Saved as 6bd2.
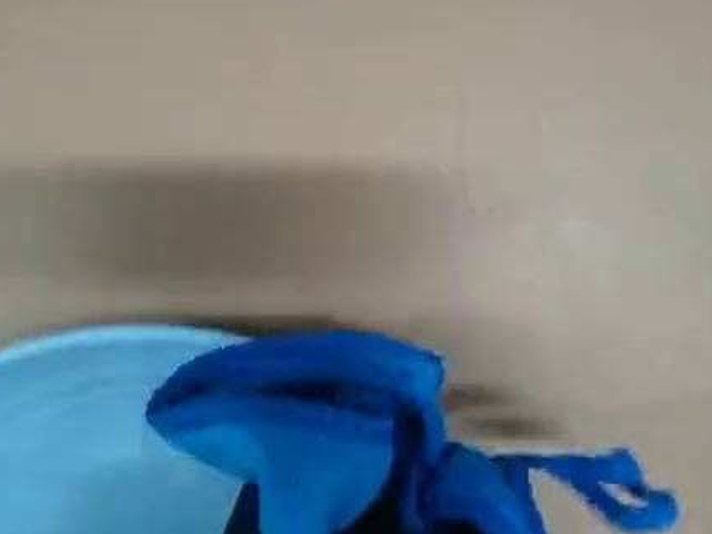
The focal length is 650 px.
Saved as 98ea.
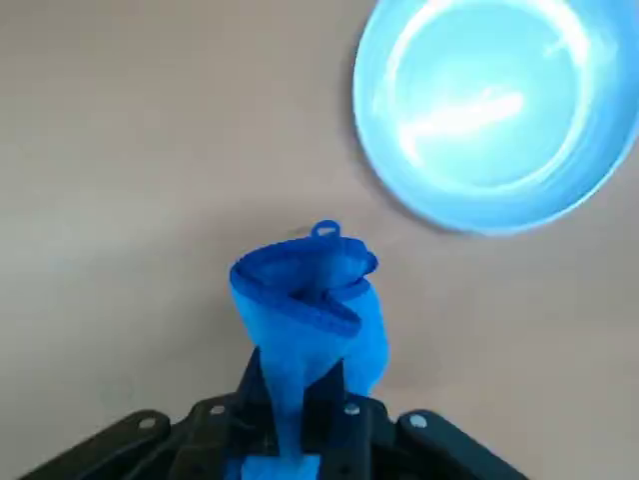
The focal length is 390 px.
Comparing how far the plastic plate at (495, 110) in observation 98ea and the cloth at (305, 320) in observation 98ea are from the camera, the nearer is the cloth.
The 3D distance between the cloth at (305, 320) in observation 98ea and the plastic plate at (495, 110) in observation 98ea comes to 9.3 in.
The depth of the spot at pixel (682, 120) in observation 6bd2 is 6.8 in.
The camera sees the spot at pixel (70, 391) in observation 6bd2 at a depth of 6.4 in.
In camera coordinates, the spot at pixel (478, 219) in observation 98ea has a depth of 10.9 in.
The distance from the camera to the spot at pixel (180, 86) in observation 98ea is 11.2 in.
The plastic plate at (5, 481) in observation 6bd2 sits 6.7 in from the camera.
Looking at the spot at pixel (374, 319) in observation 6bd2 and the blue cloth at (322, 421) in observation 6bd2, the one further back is the spot at pixel (374, 319) in observation 6bd2.
